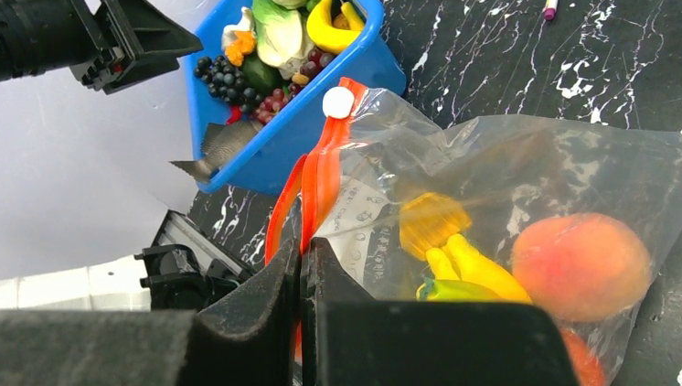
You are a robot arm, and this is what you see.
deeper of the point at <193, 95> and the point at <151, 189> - The point at <151, 189>
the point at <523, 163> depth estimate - 37.2 cm
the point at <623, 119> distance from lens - 34.3 cm
